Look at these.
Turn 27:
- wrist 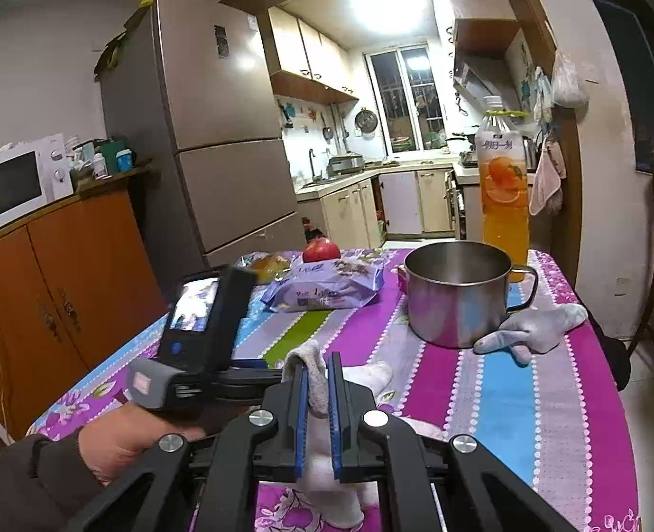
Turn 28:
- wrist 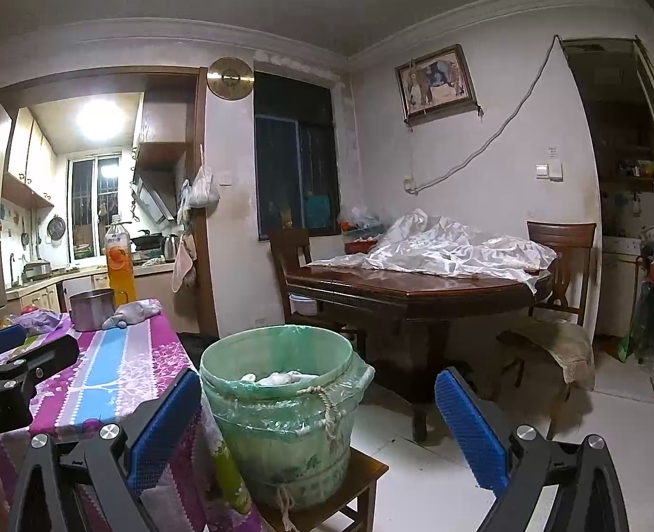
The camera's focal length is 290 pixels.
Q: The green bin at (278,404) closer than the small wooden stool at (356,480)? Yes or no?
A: yes
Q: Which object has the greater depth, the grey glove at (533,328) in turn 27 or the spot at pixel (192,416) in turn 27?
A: grey glove at (533,328) in turn 27
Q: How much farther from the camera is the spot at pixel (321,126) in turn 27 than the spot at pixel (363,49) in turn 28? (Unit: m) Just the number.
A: 0.9
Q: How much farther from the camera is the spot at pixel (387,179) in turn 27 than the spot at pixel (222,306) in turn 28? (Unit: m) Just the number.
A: 1.1
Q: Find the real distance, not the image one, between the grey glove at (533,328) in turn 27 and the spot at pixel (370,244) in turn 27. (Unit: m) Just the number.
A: 2.2
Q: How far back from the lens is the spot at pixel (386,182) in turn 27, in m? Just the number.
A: 2.9
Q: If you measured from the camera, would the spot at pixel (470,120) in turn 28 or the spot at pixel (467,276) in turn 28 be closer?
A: spot at pixel (467,276) in turn 28
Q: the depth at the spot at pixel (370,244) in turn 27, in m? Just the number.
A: 2.5
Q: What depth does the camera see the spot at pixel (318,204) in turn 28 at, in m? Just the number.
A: 2.3
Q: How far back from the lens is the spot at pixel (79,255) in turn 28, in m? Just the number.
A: 2.7
